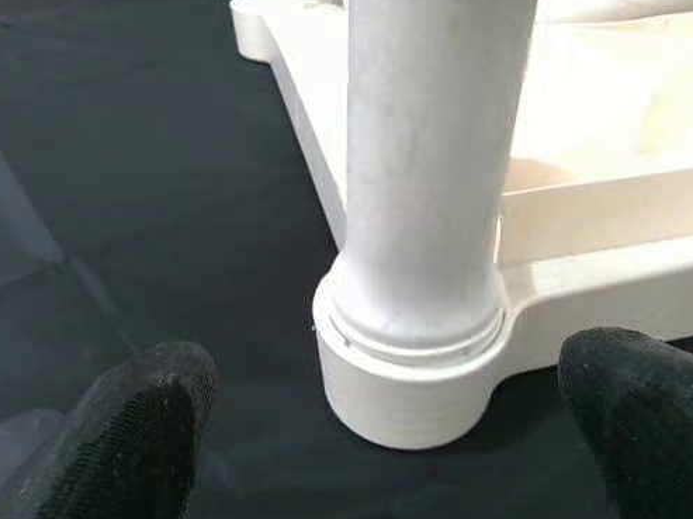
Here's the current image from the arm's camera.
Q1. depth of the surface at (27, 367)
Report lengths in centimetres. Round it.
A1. Close to 20 cm.

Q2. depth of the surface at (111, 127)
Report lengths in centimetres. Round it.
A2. Looks like 34 cm.

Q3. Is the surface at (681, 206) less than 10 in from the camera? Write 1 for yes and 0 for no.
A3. 1

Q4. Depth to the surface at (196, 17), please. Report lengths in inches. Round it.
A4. About 19 in.

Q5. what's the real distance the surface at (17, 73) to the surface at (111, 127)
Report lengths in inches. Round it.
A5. It's about 5 in.

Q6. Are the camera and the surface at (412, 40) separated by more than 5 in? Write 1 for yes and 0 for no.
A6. 0

